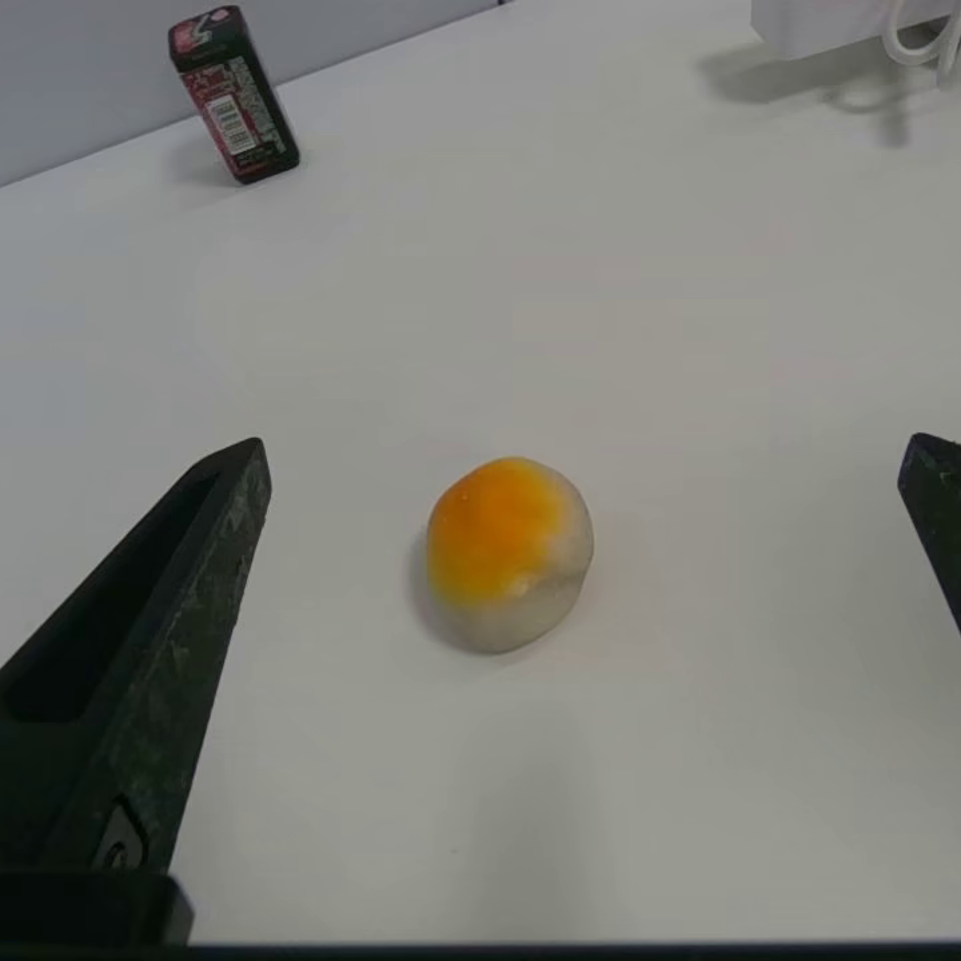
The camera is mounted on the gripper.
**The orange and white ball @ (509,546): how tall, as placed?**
4.2 cm.

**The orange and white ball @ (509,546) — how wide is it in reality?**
5.7 cm.

